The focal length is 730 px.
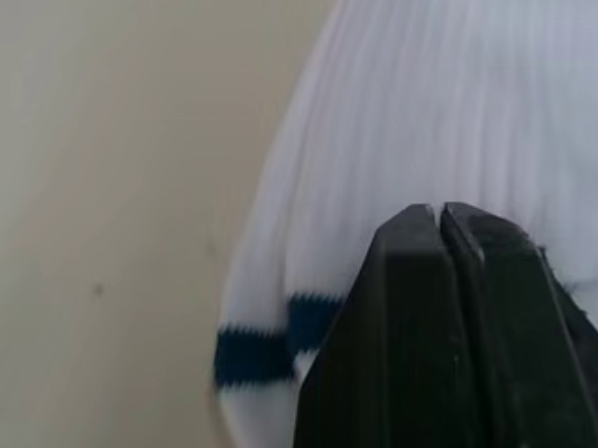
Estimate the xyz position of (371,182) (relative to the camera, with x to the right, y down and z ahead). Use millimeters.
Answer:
(11, -6, 104)

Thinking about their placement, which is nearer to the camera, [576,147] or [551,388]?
[551,388]

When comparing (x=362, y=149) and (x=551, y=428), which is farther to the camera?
(x=362, y=149)

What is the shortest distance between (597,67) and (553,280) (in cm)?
5.9

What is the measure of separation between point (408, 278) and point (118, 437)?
2.46 inches

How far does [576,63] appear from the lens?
11.3 cm

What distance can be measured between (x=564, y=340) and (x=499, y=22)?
2.76 inches

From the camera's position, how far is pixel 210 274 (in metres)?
0.119

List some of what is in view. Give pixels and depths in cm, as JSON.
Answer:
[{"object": "white sock", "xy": [578, 48], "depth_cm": 11.5}]

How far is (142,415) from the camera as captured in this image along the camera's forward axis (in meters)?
0.113

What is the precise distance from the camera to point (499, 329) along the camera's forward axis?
0.208 ft

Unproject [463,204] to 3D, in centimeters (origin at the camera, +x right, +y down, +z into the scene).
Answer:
(2.2, -0.3, 9.5)

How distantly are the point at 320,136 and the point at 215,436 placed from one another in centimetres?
4.6

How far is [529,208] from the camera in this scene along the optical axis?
0.334ft

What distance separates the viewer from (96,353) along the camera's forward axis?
0.120m

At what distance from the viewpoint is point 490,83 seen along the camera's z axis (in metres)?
0.111

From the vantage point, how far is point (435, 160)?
0.342 ft
